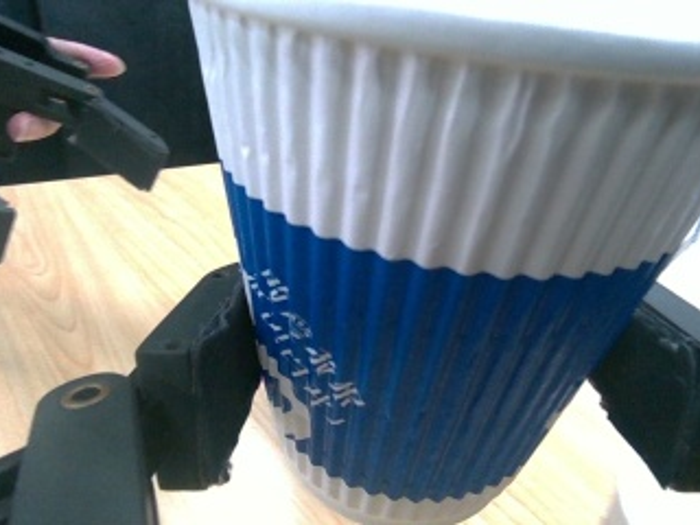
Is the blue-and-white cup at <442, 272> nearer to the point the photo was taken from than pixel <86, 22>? yes
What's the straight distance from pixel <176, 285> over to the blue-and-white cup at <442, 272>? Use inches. 13.3in
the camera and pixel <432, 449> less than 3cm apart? no
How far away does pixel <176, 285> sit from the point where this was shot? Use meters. 0.360m
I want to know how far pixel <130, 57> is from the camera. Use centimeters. 114.5cm
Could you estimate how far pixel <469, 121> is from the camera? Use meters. 0.040m
